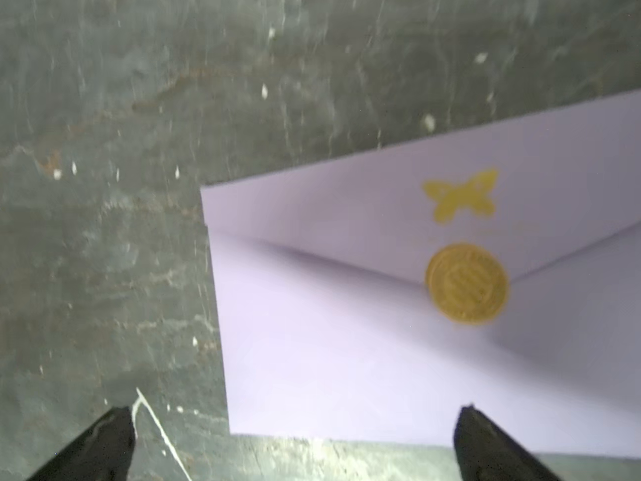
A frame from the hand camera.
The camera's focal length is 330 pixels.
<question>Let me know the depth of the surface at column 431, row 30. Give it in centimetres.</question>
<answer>Roughly 12.9 centimetres from the viewpoint.</answer>
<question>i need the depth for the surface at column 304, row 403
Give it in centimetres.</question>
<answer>About 14.7 centimetres from the camera.</answer>
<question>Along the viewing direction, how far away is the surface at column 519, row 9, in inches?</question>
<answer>About 4.8 inches.</answer>
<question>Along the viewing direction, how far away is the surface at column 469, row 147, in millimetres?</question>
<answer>Approximately 127 millimetres.</answer>
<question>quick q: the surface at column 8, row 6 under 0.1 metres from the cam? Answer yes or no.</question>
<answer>no</answer>
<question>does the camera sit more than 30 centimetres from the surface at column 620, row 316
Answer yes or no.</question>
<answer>no</answer>
